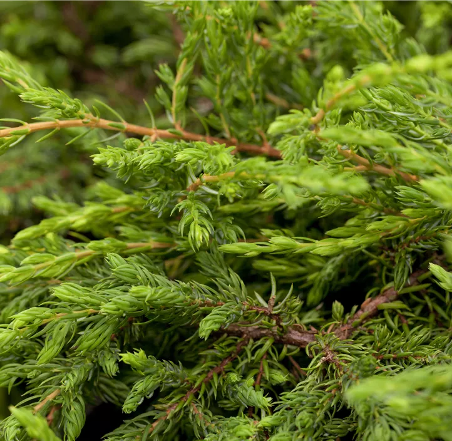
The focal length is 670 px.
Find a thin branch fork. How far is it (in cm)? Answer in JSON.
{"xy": [308, 335], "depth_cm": 33.2}
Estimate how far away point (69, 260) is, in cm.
34.5
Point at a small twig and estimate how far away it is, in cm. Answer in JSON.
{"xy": [204, 381], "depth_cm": 32.5}
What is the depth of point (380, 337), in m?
0.316
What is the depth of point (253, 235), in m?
0.369
